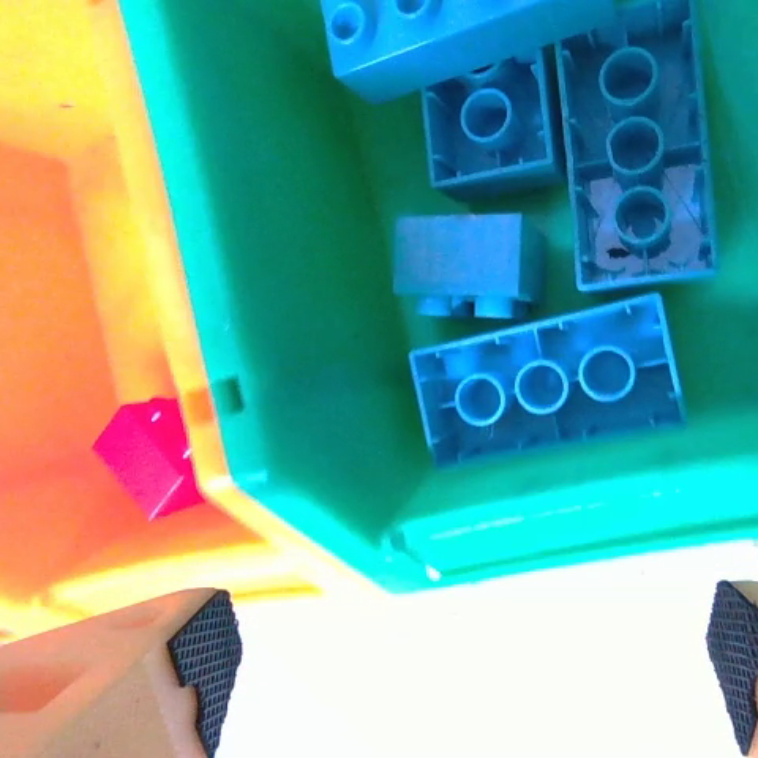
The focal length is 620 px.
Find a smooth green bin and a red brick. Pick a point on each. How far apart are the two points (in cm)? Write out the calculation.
Smooth green bin: at (272, 316), depth ≈ 12.2 cm
Red brick: at (146, 458), depth ≈ 18.4 cm
Difference across the image ≈ 6.8 cm
Depth difference = 18.4 - 12.2 = 6.2 cm
Total distance = √(difference across the image² + depth difference²) = √(6.8² + 6.2²) = 9.2 cm
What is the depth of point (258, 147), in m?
0.13
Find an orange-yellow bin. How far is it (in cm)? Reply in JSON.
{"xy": [49, 237], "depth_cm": 21.6}
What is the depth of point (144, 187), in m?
0.12
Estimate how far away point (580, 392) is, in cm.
15.0
